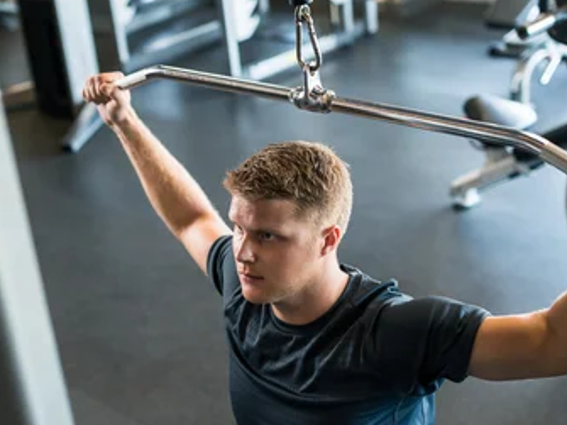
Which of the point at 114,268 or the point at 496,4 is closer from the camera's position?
the point at 114,268

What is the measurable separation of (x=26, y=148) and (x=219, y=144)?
1056 millimetres

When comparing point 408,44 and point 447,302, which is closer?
point 447,302

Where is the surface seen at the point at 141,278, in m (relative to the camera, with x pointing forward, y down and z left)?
(3.57, 0.25, 0.54)

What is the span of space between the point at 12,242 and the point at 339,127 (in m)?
4.30

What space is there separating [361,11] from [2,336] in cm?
651

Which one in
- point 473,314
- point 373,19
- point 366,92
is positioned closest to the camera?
point 473,314

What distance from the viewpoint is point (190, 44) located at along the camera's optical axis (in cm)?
639

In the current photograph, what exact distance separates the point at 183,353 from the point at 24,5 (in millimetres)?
2940

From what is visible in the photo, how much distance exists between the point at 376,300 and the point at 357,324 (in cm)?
5

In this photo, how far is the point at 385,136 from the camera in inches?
185

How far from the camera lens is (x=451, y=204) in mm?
3954

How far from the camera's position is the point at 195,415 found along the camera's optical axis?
9.07 feet

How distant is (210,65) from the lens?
6.01 metres

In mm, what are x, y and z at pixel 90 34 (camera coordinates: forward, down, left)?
(5169, -969, 1053)

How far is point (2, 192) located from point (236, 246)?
889 mm

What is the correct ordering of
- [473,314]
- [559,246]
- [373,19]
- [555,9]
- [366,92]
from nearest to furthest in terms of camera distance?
[473,314] → [555,9] → [559,246] → [366,92] → [373,19]

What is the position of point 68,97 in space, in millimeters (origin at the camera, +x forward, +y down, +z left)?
(5367, -653, 1220)

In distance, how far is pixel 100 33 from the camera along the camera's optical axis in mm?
5648

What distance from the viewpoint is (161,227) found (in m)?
3.98

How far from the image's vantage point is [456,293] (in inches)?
129

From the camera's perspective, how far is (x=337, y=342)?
55.4 inches
